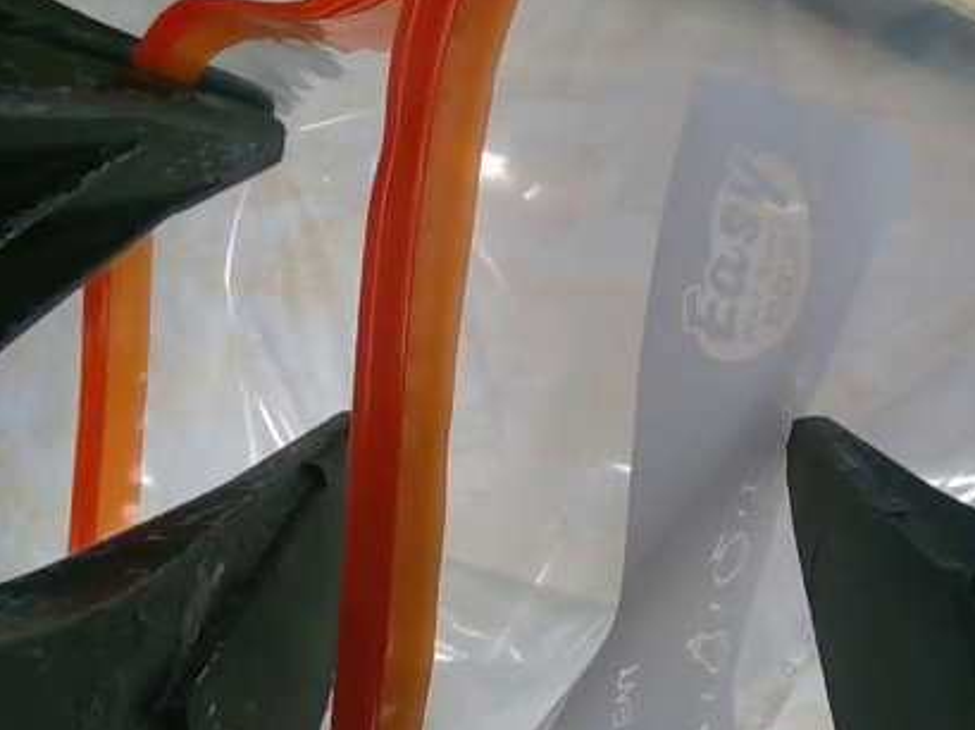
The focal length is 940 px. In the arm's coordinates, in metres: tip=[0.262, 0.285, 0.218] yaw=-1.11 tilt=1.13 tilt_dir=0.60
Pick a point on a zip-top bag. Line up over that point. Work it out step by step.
Zip-top bag: pixel (914, 251)
Going straight down, the gripper lands at: (748, 487)
Gap right in the picture: about 0.062 m
Gap up in the picture: about 0.078 m
Picture right, in the arm's axes = (cos(yaw), sin(yaw)) = (cos(-1.11), sin(-1.11)) = (0.445, -0.896)
Picture up, in the arm's axes = (-sin(yaw), cos(yaw)) = (0.896, 0.445)
Move = gap right * picture right + gap up * picture up = 0.062 * (0.445, -0.896) + 0.078 * (0.896, 0.445) = (0.097, -0.021) m
Target = tip + move = (0.262, 0.285) + (0.097, -0.021) = (0.359, 0.264) m
Distance to move = sqrt(0.097^2 + (-0.021)^2) = 0.099 m
Lined up to begin with (within 0.02 m)? 0.099 >= 0.02, so no
